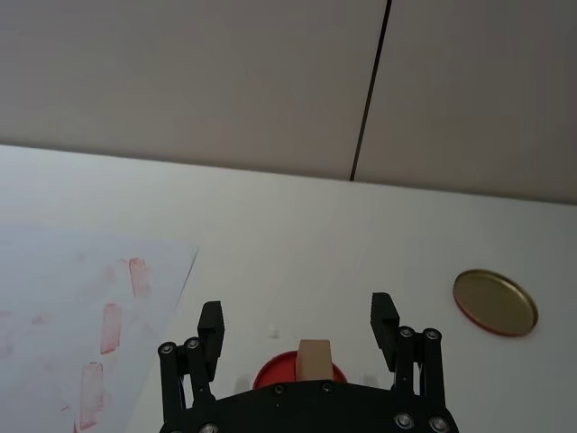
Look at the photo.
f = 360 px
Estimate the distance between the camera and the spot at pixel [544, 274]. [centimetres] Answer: 34 cm
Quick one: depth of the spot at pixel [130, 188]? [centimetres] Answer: 39 cm
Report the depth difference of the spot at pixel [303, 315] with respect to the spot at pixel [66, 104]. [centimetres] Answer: -13 cm
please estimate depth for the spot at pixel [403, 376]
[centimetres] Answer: 13 cm
